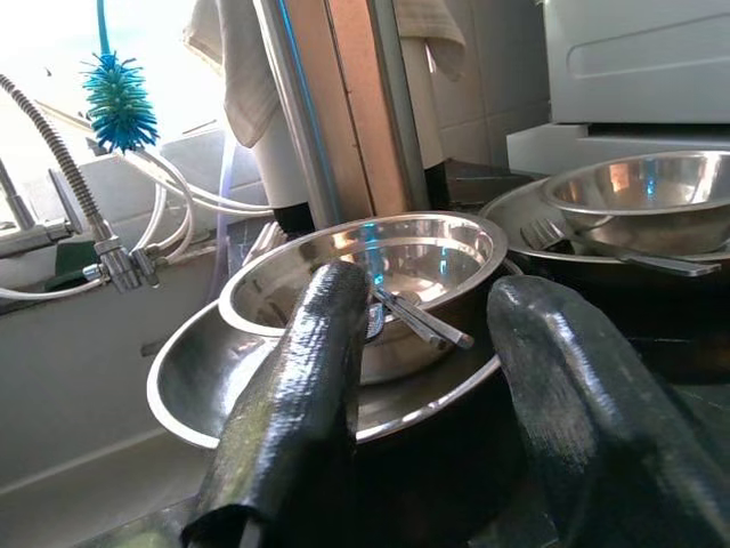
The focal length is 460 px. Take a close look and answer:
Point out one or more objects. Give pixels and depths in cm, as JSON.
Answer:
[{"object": "bowl", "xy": [378, 257], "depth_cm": 27.5}]

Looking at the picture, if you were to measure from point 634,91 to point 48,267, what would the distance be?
0.684 m

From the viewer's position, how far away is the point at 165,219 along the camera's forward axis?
22.61 inches

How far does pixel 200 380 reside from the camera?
0.232m

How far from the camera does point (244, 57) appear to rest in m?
0.444

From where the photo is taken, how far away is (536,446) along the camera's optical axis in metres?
0.073

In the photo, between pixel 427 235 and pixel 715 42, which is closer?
pixel 427 235

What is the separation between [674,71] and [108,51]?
51.7 centimetres

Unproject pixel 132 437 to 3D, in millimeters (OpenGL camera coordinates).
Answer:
(-317, -238, -613)

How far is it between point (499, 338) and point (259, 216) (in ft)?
1.588

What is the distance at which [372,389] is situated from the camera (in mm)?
211

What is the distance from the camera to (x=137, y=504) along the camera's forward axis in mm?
517

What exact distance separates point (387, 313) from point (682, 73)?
39.1 centimetres

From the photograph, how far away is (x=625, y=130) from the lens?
48.0 centimetres

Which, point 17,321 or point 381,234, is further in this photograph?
point 17,321

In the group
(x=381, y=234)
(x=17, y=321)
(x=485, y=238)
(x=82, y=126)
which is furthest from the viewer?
(x=17, y=321)

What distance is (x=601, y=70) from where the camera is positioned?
0.469m

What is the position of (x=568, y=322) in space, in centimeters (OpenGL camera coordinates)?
(3.1, -0.9, -7.0)
